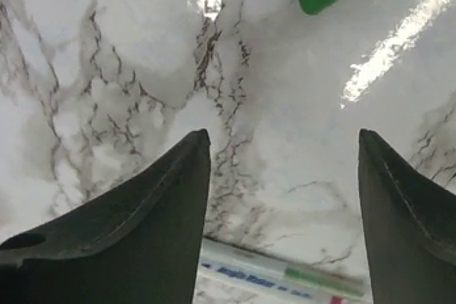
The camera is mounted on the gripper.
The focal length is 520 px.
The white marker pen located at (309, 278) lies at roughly 29 centimeters from the camera.
